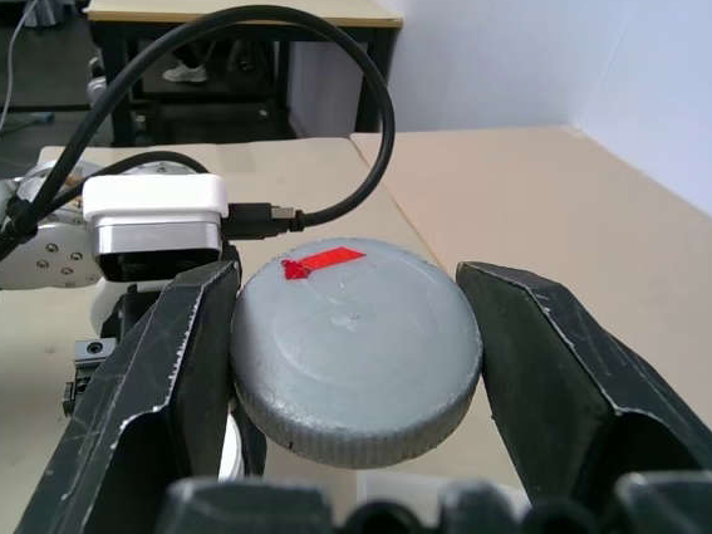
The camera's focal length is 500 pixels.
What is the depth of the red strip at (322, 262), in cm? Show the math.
True size ~ 1.7 cm
Edges: (284, 271), (361, 253)
Size in the image = sqrt((361 - 284)**2 + (271 - 253)**2) = 79 px
Distance = focal length * true size / size in the image = 500 * 1.7 / 79 = 10.8 cm
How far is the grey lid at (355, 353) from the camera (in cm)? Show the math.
True size ~ 4.3 cm
Edges: (231, 353), (480, 353)
Size in the image = 480 - 231 = 249 px
Distance = focal length * true size / size in the image = 500 * 4.3 / 249 = 8.6 cm
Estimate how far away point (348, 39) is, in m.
0.186
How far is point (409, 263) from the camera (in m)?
0.102
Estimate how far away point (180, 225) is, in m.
0.163
